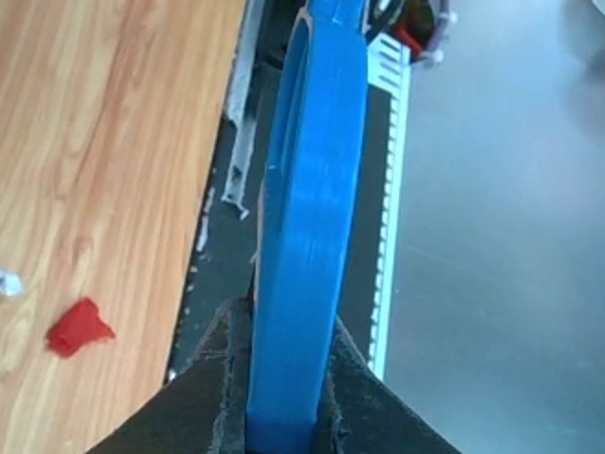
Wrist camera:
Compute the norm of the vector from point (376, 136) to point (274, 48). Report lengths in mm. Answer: I'd say 88 mm.
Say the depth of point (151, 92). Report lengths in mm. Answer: I'd estimate 442 mm.
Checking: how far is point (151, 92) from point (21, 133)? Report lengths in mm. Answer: Around 80 mm.
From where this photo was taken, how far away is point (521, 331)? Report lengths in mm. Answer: 546 mm.
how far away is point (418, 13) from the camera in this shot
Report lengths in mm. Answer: Depth: 585 mm.
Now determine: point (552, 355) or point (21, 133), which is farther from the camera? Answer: I think point (552, 355).
